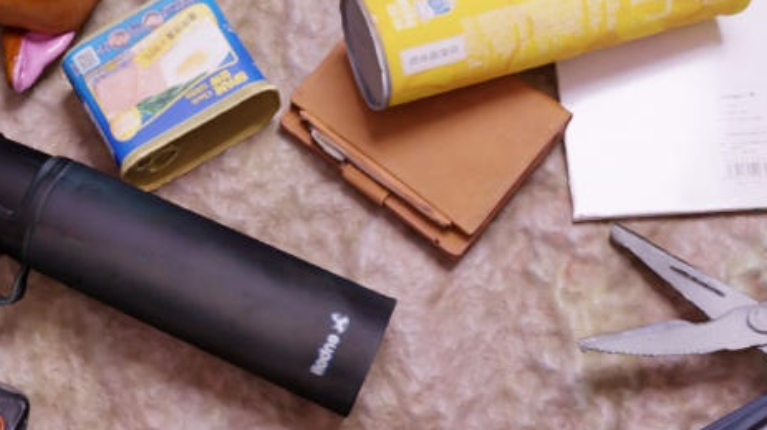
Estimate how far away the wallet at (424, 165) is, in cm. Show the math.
Opposite edges: (329, 51), (517, 188)
Actual span ≈ 13.1 cm
Apparent span = sqrt((517 - 329)^2 + (188 - 51)^2) = 233 px
Focal length ≈ 1520 px
Distance from the camera = focal length * actual span / apparent span = 1520 * 13.1 / 233 = 85.5 cm
